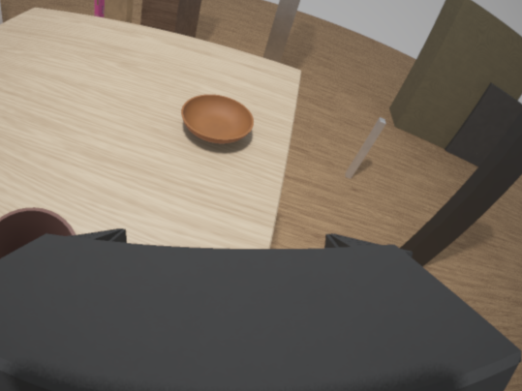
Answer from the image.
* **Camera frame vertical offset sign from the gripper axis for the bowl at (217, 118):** up
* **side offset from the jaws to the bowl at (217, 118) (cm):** left: 3.4
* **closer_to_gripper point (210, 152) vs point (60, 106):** point (210, 152)
